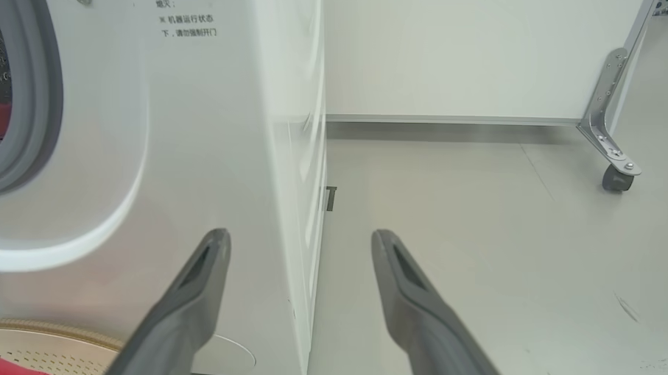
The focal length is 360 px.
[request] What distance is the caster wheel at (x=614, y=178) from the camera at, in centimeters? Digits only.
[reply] 75.6
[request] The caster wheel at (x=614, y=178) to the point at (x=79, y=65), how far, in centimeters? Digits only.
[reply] 88.0
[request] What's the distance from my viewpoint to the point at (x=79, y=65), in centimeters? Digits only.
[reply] 21.1
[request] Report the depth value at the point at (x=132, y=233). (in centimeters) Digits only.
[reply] 26.3
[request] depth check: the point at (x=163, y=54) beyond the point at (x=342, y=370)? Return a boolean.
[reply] false
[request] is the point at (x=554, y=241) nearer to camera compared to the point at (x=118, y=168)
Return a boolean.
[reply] false
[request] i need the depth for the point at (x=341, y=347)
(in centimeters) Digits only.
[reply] 47.7
